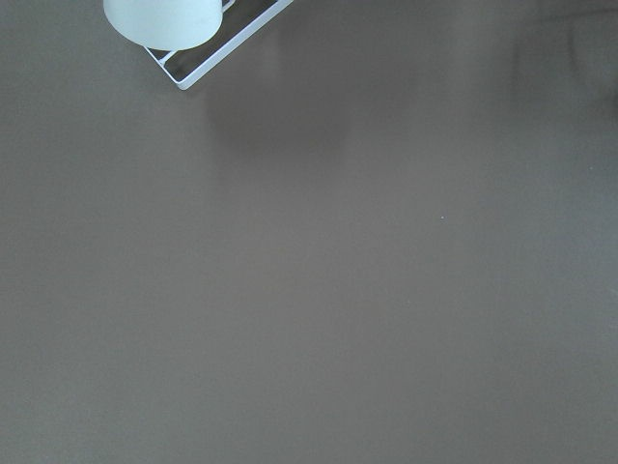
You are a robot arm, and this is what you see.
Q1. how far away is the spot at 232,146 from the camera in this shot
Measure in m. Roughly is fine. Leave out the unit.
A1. 0.37

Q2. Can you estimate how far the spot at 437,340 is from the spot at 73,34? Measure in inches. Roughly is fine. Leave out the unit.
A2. 16

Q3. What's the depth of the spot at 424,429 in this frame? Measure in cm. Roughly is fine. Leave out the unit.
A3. 35

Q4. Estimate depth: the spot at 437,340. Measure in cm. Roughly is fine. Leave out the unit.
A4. 36

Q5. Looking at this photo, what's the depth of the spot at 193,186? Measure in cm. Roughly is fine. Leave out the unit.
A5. 37

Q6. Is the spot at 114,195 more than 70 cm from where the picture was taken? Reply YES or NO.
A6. NO.

